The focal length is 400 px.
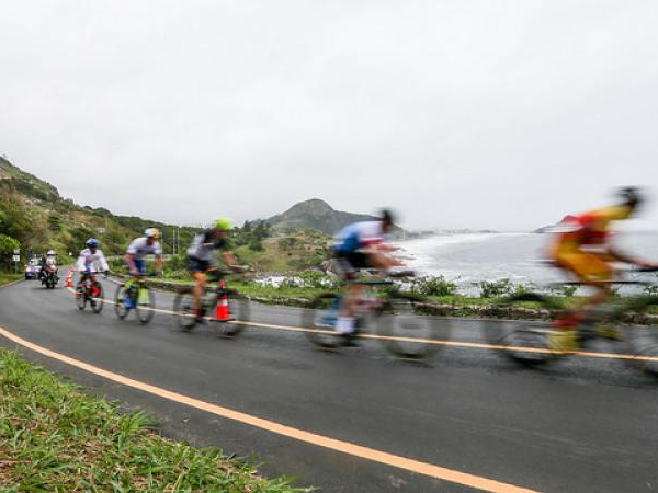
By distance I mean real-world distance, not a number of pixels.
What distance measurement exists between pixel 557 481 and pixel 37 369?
5.70 m

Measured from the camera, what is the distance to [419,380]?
474cm

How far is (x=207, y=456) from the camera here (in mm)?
2898

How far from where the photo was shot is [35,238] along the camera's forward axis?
4297 centimetres

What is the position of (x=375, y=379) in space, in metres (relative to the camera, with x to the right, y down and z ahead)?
(0.54, 1.59, 4.82)

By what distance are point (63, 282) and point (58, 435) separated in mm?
26504

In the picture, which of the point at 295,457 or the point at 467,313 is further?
the point at 467,313

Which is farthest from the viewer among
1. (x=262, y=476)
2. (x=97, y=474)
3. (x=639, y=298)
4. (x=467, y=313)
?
(x=467, y=313)

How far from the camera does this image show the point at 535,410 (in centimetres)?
388

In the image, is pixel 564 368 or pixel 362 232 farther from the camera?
pixel 362 232

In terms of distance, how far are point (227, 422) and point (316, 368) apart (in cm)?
179

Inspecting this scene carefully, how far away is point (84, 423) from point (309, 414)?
1937mm

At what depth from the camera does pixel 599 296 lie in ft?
16.0

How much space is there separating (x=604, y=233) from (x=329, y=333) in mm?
4116

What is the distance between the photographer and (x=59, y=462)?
91.7 inches

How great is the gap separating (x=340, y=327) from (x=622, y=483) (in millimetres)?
3957

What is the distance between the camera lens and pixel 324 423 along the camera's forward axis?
3670 millimetres

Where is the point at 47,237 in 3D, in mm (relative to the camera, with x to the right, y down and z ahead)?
(-37636, -1199, 51473)

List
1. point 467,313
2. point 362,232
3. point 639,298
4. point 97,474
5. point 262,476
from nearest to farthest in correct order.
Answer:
1. point 97,474
2. point 262,476
3. point 639,298
4. point 362,232
5. point 467,313

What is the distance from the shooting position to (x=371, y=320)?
6.28 metres

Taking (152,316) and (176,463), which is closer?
(176,463)

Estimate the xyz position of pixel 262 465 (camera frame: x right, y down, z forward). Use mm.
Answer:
(-499, 1626, 2958)

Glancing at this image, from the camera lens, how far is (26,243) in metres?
37.6
